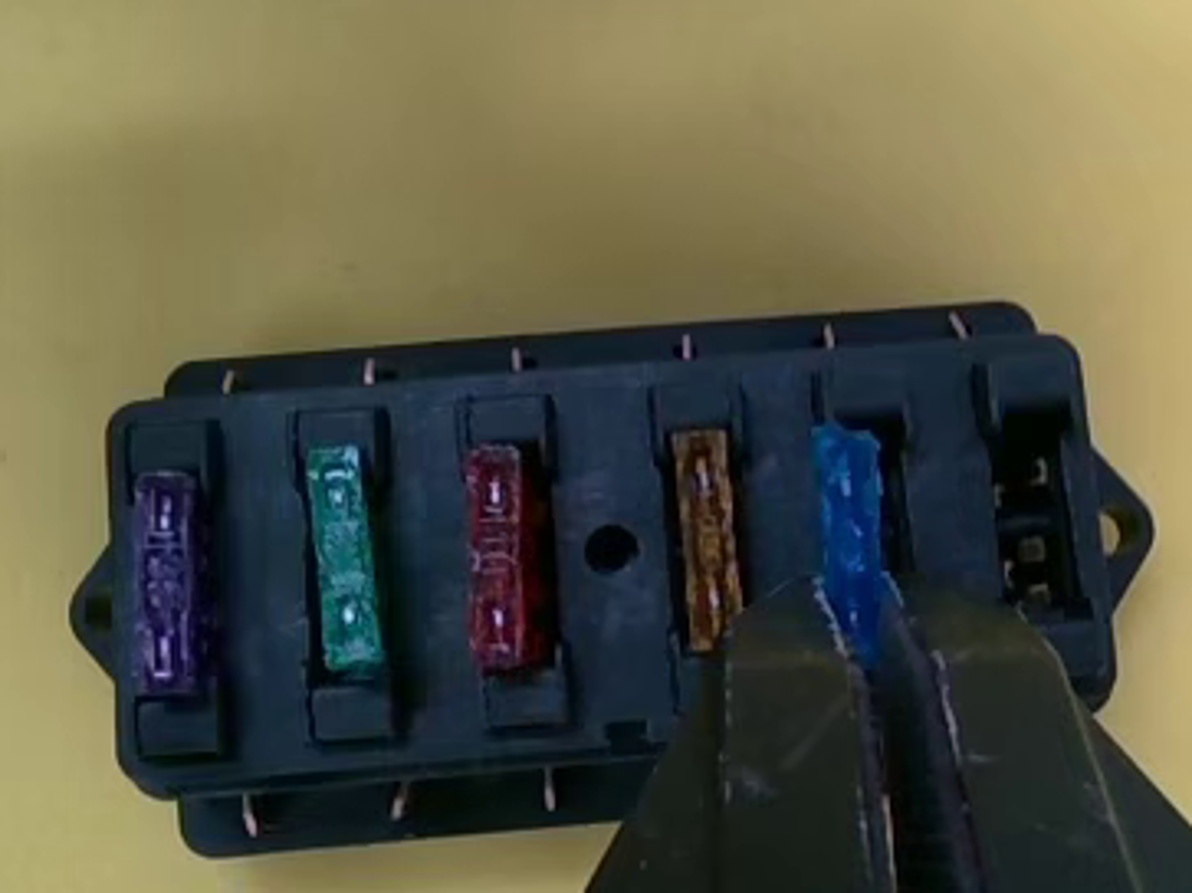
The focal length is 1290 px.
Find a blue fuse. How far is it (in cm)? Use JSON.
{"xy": [848, 454], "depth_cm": 10.9}
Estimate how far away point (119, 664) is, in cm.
11.5
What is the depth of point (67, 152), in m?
0.147
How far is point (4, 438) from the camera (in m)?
0.141
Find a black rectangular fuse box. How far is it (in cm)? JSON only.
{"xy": [287, 733], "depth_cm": 11.7}
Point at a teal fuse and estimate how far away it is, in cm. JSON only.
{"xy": [353, 631], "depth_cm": 11.2}
